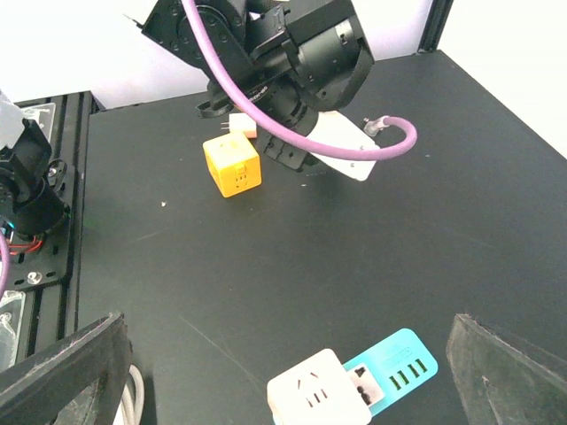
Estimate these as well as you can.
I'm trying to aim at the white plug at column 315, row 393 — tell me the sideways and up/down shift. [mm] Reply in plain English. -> Go 22 mm right and 162 mm down.
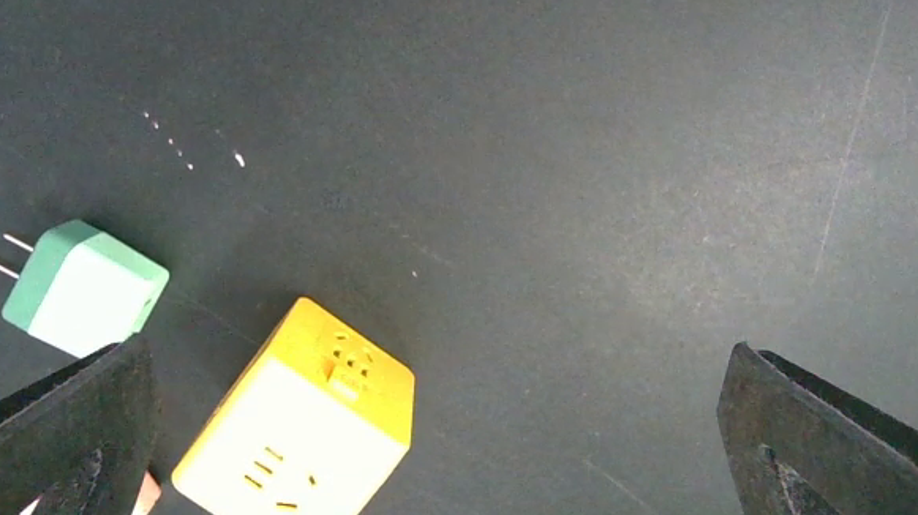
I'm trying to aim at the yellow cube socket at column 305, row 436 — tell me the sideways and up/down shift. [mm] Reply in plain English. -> Go 45 mm left and 96 mm down.
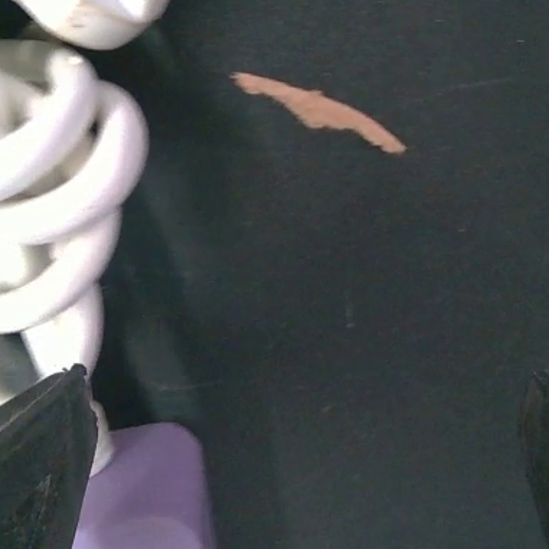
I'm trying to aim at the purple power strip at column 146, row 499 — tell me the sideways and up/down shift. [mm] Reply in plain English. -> Go 31 mm left and 26 mm down.
